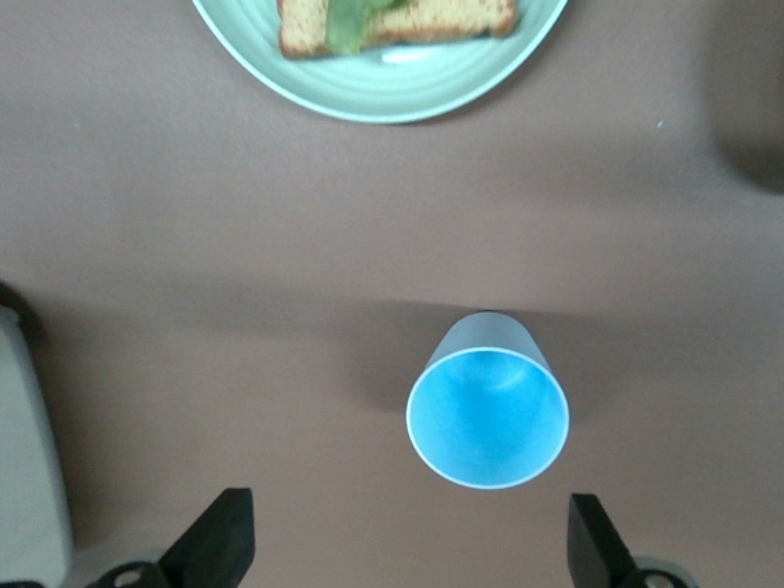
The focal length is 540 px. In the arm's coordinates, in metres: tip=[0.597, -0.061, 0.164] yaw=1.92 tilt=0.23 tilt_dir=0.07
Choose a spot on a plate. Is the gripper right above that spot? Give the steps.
Plate: at (396, 83)
Going straight down, the gripper lands at: (446, 334)
Gap right in the image ≈ -0.023 m
Gap up in the image ≈ 0.142 m
Image right, in the arm's axes = (cos(yaw), sin(yaw)) = (cos(1.92), sin(1.92)) = (-0.342, 0.940)
Image up, in the arm's axes = (-sin(yaw), cos(yaw)) = (-0.940, -0.342)
Move = gap right × image right + gap up × image up = -0.023 × (-0.342, 0.940) + 0.142 × (-0.940, -0.342) = (-0.126, -0.070) m
Target = tip + move = (0.597, -0.061) + (-0.126, -0.070) = (0.471, -0.131) m
Distance to move = √((-0.126)² + (-0.070)²) = 0.144 m
Lined up (within 0.02 m)? 0.144 ≥ 0.02, so no
